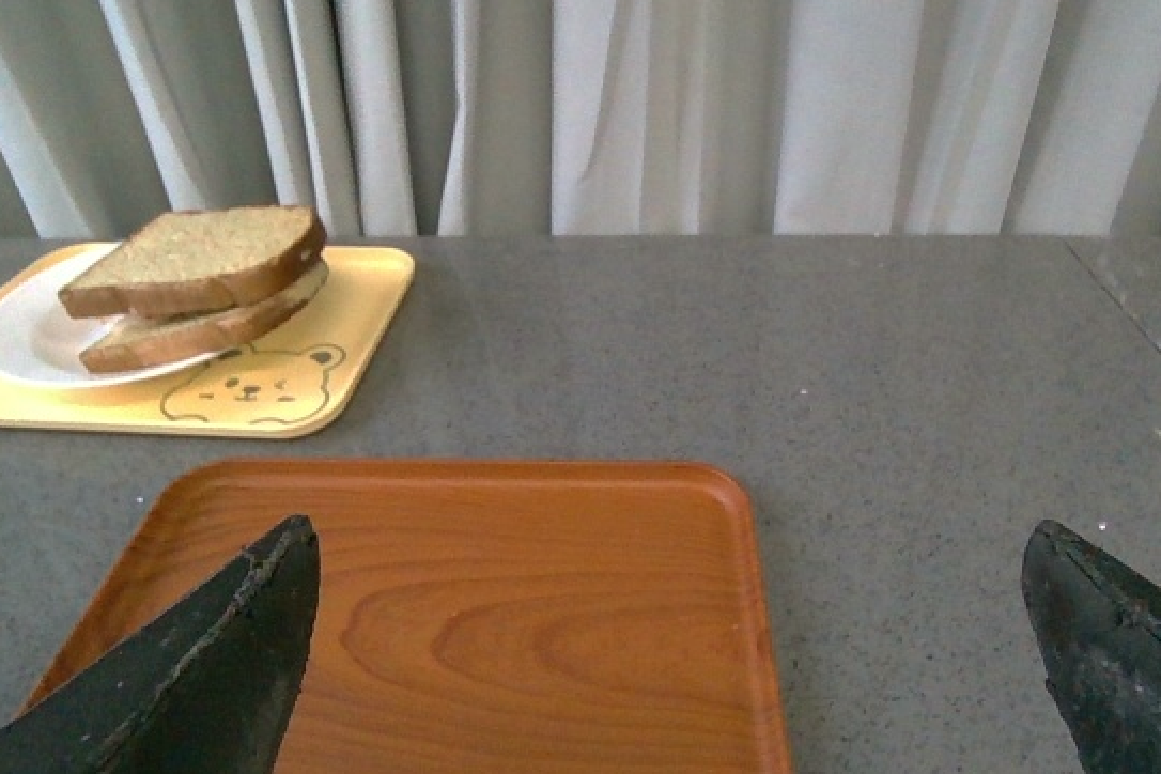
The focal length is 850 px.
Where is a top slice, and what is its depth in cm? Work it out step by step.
Position in the image: (195, 261)
Edge pixels: (87, 270), (319, 253)
Apparent size = sqrt((319 - 87)^2 + (270 - 253)^2) = 233 px
Real size: about 14.7 cm
Depth = focal length * real size / apparent size = 850 * 14.7 / 233 = 53.6 cm
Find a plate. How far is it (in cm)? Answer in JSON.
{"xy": [28, 341], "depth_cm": 56.9}
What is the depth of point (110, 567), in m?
0.422
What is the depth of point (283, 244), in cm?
53.1
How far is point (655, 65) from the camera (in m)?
0.614
